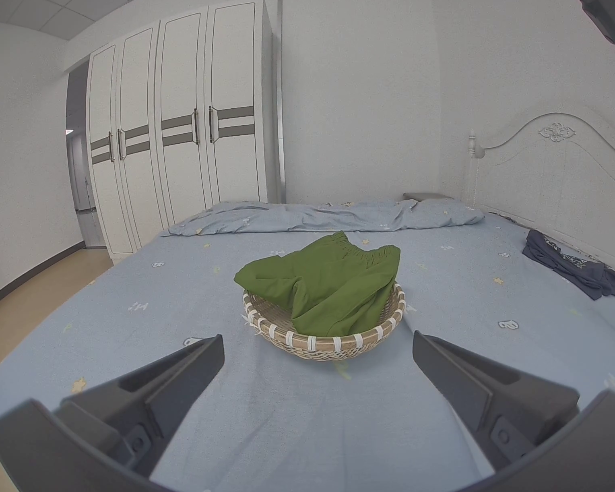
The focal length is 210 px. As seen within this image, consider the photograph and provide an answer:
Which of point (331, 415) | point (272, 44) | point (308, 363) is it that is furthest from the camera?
point (272, 44)

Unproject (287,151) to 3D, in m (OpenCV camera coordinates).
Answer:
(-0.179, -0.831, 1.745)

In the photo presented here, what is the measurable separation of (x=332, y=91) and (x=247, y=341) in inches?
77.21

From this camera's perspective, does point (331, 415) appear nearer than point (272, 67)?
Yes

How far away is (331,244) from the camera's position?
0.442 meters

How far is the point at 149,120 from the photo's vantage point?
113.4 centimetres

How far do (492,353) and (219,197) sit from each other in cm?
154.4

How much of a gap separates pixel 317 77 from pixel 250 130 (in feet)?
2.961

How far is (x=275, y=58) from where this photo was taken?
4.575 ft

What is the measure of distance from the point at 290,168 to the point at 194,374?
6.198 ft

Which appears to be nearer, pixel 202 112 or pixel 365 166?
pixel 202 112

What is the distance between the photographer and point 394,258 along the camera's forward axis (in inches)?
14.72

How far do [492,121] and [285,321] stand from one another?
1.736 m

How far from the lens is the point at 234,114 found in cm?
116.5

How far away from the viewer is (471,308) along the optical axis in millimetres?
367

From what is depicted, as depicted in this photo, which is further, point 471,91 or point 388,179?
point 388,179

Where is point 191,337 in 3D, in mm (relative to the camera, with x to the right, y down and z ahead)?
(-217, 171, 347)

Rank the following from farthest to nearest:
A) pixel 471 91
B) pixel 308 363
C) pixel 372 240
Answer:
pixel 471 91
pixel 372 240
pixel 308 363

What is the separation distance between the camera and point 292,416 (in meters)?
0.220

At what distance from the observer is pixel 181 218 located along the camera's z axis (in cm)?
142.3

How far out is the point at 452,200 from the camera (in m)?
1.085

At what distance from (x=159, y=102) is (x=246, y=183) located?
89.4cm

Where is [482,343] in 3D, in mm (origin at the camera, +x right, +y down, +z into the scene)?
(307, 178, 279)
